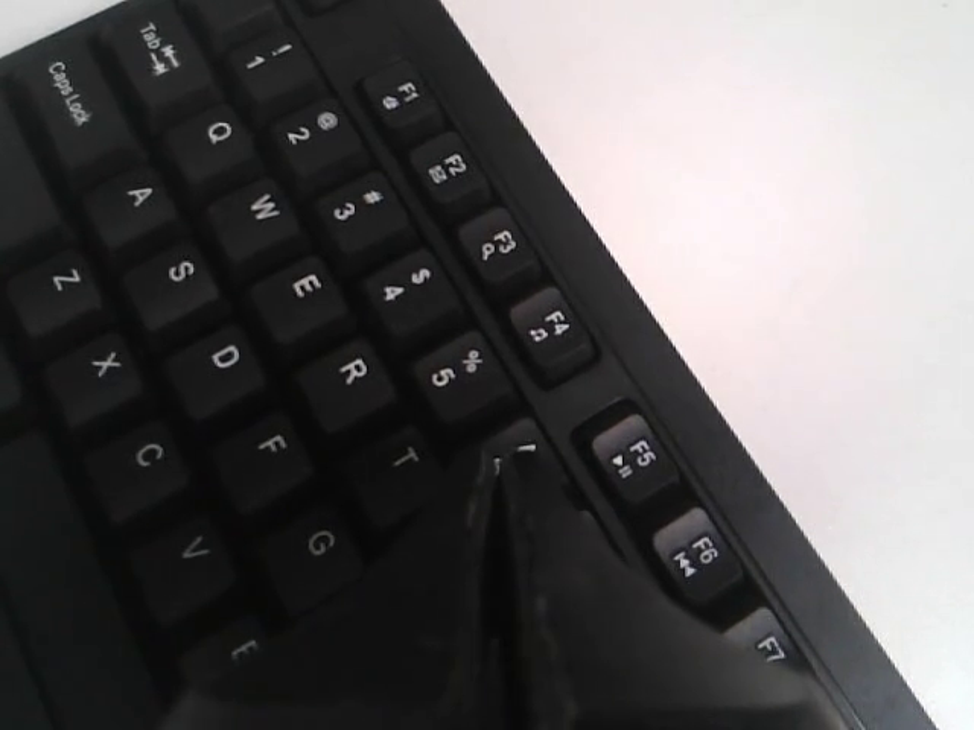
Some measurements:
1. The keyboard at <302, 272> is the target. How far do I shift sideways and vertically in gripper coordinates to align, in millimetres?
You'd move 36 mm to the left and 35 mm up.
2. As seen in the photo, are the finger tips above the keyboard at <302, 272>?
No.
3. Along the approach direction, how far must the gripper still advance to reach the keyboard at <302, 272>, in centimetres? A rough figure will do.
4 cm in the pointing direction.
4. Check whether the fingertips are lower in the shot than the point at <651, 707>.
No.
